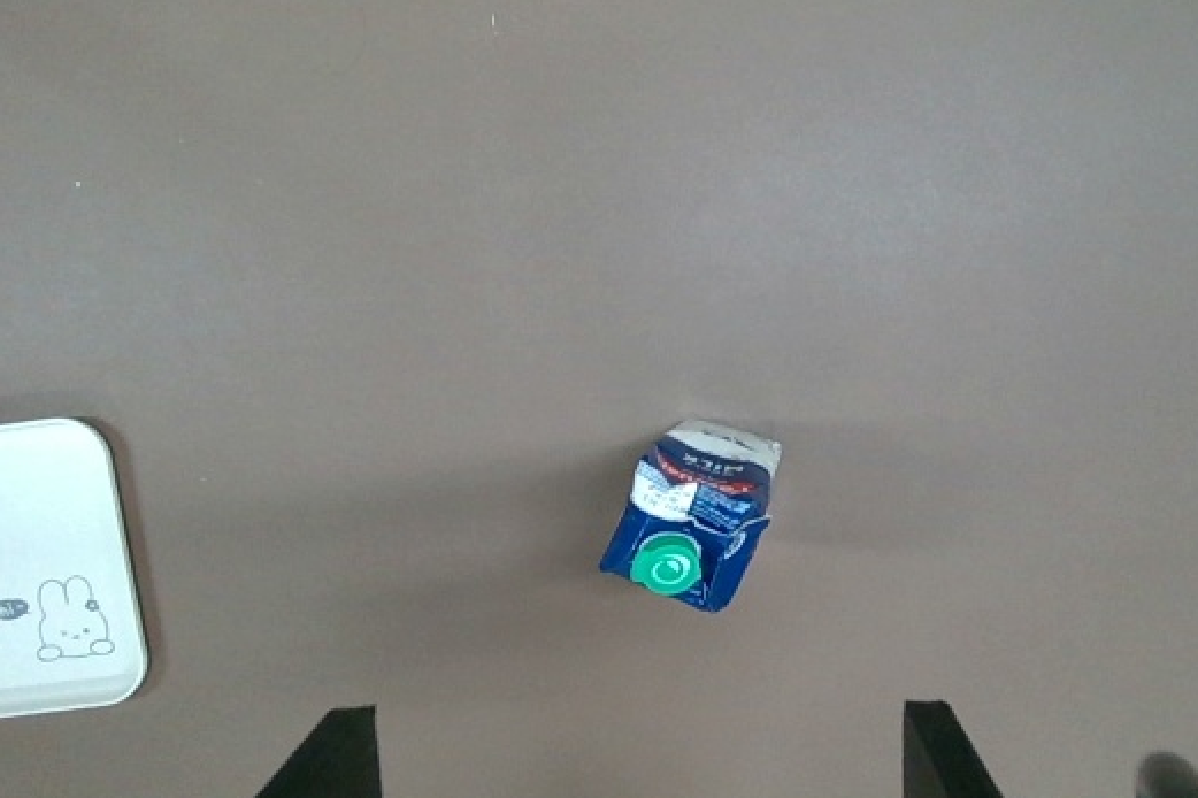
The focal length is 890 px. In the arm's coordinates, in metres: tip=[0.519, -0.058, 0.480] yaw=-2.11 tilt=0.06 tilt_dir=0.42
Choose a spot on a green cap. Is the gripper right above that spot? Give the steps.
Green cap: pixel (665, 564)
Going straight down, the gripper lands at: (709, 444)
Offset right in the picture ~ -0.020 m
Offset up in the picture ~ -0.049 m
Picture right, in the arm's axes = (cos(yaw), sin(yaw)) = (cos(-2.11), sin(-2.11)) = (-0.513, -0.858)
Picture up, in the arm's axes = (-sin(yaw), cos(yaw)) = (0.858, -0.513)
Move = offset right * picture right + offset up * picture up = -0.020 * (-0.513, -0.858) + (-0.049) * (0.858, -0.513) = (-0.032, 0.042) m
Goal = tip + move = (0.519, -0.058) + (-0.032, 0.042) = (0.487, -0.016) m
Distance to move = sqrt((-0.032)**2 + 0.042**2) = 0.053 m
Lined up (within 0.02 m)? 0.053 >= 0.02, so no
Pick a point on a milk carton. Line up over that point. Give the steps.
Milk carton: pixel (690, 527)
Going straight down, the gripper lands at: (709, 444)
Offset right in the picture ~ -0.006 m
Offset up in the picture ~ -0.031 m
Picture right, in the arm's axes = (cos(yaw), sin(yaw)) = (cos(-2.11), sin(-2.11)) = (-0.513, -0.858)
Picture up, in the arm's axes = (-sin(yaw), cos(yaw)) = (0.858, -0.513)
Move = offset right * picture right + offset up * picture up = -0.006 * (-0.513, -0.858) + (-0.031) * (0.858, -0.513) = (-0.024, 0.021) m
Goal = tip + move = (0.519, -0.058) + (-0.024, 0.021) = (0.495, -0.037) m
Distance to move = sqrt((-0.024)**2 + 0.021**2) = 0.032 m
Lined up before moving (within 0.02 m)? 0.032 >= 0.02, so no
